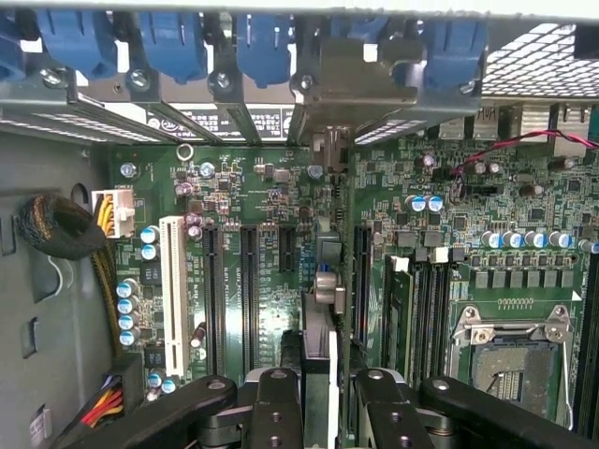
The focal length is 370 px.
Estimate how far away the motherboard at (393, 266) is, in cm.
21.5
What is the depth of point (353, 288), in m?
0.21
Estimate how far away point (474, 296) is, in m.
0.21
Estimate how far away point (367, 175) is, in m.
0.20
